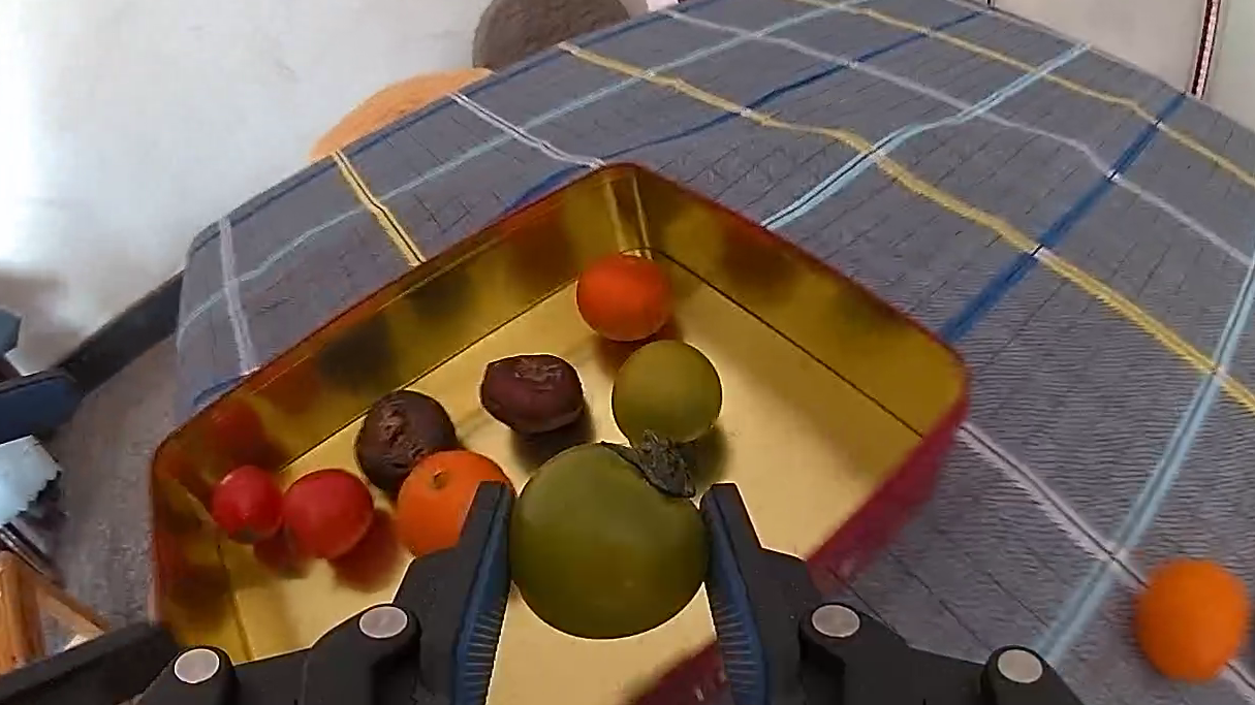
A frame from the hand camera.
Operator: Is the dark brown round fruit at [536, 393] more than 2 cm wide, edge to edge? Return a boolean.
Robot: True
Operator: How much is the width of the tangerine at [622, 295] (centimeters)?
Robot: Roughly 3.6 cm.
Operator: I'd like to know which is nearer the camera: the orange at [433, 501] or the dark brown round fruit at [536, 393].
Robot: The orange.
